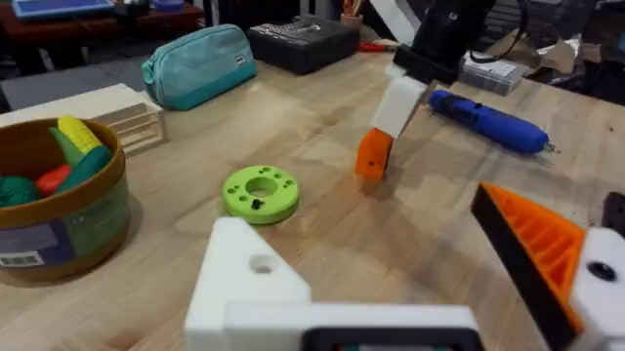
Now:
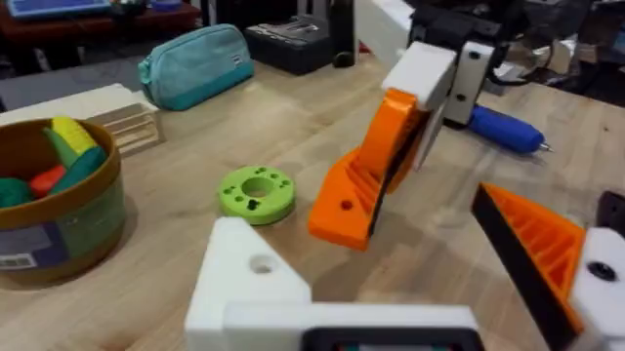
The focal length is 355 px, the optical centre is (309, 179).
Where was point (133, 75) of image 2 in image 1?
[136, 75]
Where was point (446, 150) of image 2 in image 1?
[451, 151]
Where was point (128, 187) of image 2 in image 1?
[133, 187]
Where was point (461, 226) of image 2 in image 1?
[465, 227]
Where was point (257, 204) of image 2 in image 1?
[261, 203]
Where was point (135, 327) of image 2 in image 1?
[140, 325]
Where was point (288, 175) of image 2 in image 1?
[292, 174]
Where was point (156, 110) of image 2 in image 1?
[160, 110]
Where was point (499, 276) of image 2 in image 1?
[502, 276]
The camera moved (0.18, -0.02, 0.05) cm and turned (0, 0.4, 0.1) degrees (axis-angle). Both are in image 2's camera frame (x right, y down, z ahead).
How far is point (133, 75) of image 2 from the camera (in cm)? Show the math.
Match in image 1: (136, 75)
Lens distortion: small
Without the rotation = (136, 75) rotated by (0, -0.4, -0.1) degrees = (133, 75)
Disparity in x = 133 - 133 = 0 px, too small to triangulate
Estimated depth ~ 138.7 cm
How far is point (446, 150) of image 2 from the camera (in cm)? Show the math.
Match in image 1: (451, 151)
Lens distortion: small
Without the rotation = (451, 151) rotated by (0, -0.4, -0.1) degrees = (448, 151)
Disparity in x = 448 - 446 = 2 px, too small to triangulate
Estimated depth ~ 55.4 cm
